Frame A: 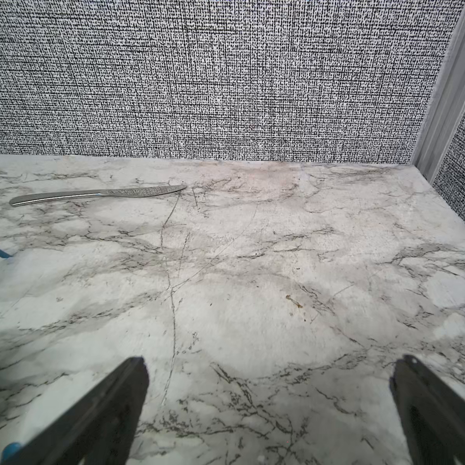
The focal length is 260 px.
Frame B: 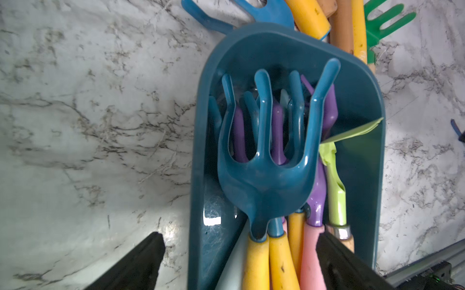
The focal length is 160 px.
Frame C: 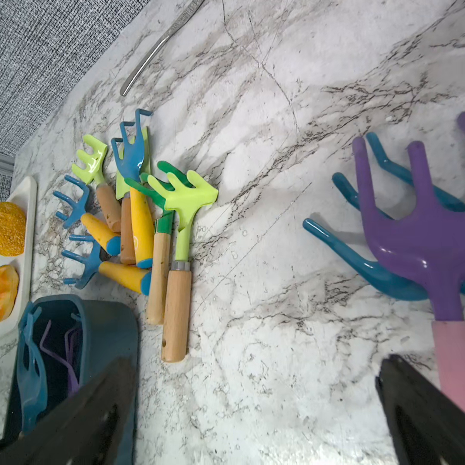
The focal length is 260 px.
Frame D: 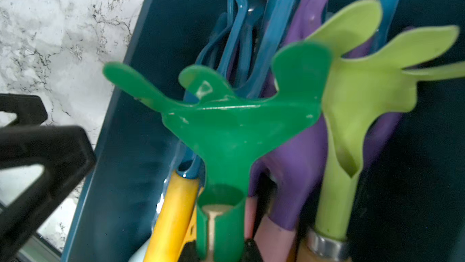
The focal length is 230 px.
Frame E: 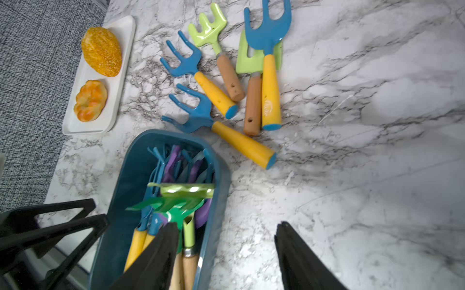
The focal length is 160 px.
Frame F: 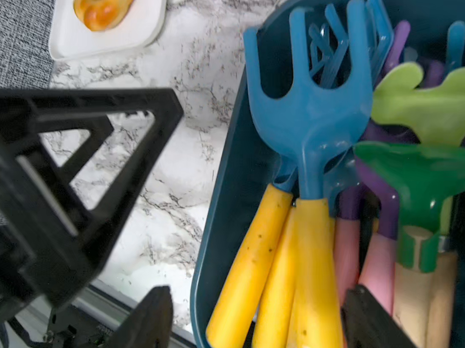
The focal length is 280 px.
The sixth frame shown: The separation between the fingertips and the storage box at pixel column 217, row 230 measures 10.3 centimeters.
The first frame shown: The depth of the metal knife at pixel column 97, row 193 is 37.7 centimeters.
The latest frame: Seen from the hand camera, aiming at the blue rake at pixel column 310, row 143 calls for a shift up.
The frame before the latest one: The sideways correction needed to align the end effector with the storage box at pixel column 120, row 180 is 15.5 centimeters left.
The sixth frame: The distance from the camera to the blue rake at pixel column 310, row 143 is 15.5 centimeters.
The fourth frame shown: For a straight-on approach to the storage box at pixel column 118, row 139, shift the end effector 6.0 centimeters left and 2.0 centimeters up.
